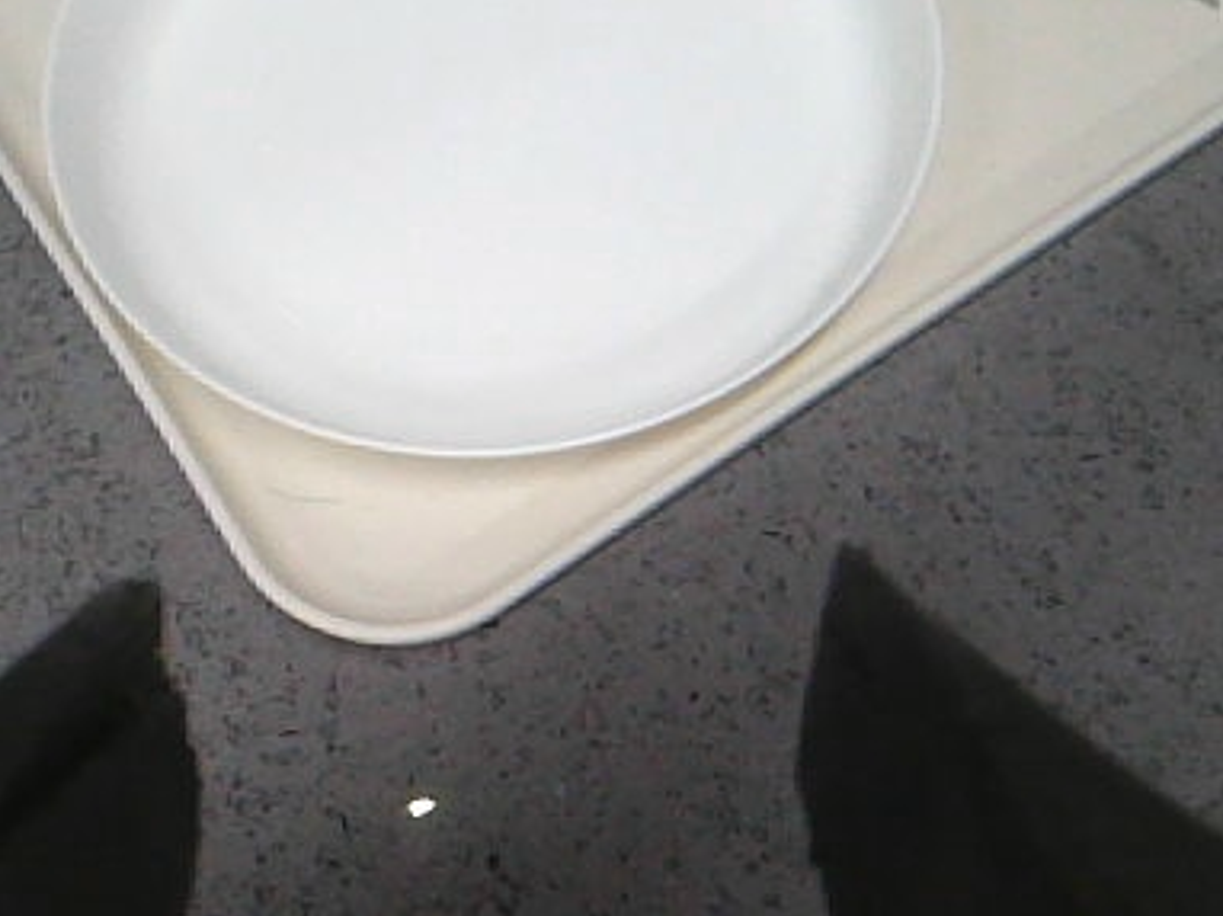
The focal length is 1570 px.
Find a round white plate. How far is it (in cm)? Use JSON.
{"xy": [491, 84], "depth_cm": 33.8}
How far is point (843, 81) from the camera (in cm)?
32.8
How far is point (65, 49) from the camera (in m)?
0.329
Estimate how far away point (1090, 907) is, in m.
0.077
